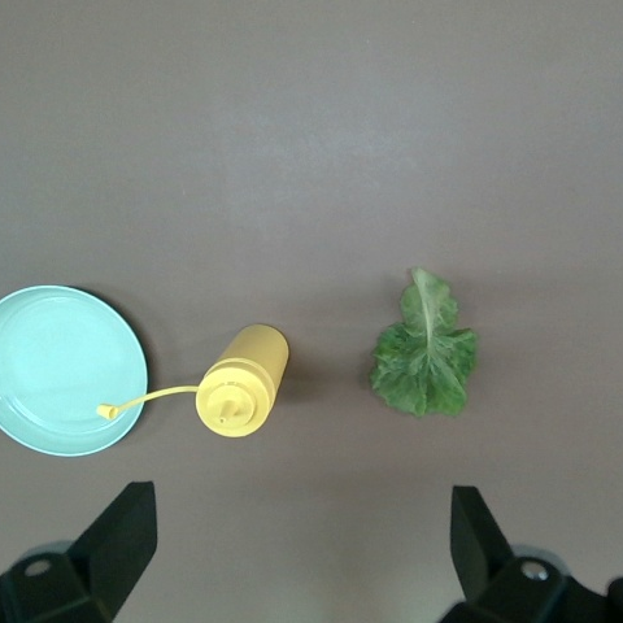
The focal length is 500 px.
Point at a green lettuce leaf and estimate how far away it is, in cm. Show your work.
Pixel: (426, 357)
Endpoints: (406, 412), (450, 296)
Size in pixels = √((450 - 406)² + (412 - 296)²) = 124 px
Actual size ≈ 14.3 cm
Depth = focal length × actual size / size in pixels = 500 × 14.3 / 124 = 57.7 cm
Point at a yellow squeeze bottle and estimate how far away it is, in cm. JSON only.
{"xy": [236, 395], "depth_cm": 40.1}
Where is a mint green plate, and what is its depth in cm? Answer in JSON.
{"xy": [55, 353], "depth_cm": 57.2}
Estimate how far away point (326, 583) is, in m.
0.634
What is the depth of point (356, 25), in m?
0.505
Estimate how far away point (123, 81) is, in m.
0.519
